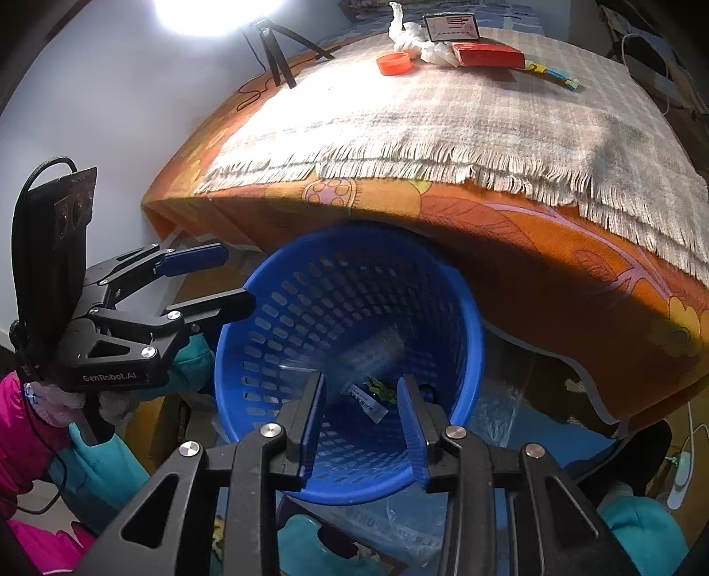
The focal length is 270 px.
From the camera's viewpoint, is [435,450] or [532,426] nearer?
[435,450]

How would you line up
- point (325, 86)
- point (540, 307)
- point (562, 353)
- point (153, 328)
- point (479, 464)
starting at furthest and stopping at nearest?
point (325, 86) > point (562, 353) > point (540, 307) > point (153, 328) > point (479, 464)

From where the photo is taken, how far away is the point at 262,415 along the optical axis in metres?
0.269

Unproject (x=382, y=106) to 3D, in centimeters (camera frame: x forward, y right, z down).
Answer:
(22.9, 2.7, -21.3)

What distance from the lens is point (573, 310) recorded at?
152 millimetres

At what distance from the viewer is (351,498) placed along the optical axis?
0.522 ft

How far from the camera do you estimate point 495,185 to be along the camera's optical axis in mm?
157

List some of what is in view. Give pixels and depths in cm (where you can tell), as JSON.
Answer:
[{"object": "orange flowered sheet", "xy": [509, 231], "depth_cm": 14.4}, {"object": "red box", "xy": [487, 55]}, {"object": "blurred clear bottle", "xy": [372, 349]}, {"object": "blue perforated basket", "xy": [469, 310], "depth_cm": 18.0}, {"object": "orange cap", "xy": [394, 63]}, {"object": "tube", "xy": [370, 396], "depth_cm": 41.9}]

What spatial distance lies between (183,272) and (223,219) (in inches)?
9.26

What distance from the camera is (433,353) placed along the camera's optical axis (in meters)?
0.413

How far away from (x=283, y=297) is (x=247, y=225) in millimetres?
129

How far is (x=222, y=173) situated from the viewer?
32.0cm

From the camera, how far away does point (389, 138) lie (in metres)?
0.208

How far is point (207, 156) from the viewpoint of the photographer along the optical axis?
40.7 centimetres

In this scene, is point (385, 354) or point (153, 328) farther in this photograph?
point (385, 354)

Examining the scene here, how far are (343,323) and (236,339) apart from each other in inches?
6.95

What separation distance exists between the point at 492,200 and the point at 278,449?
180mm

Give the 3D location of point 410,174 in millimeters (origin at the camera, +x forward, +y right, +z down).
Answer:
(186, 41, -101)
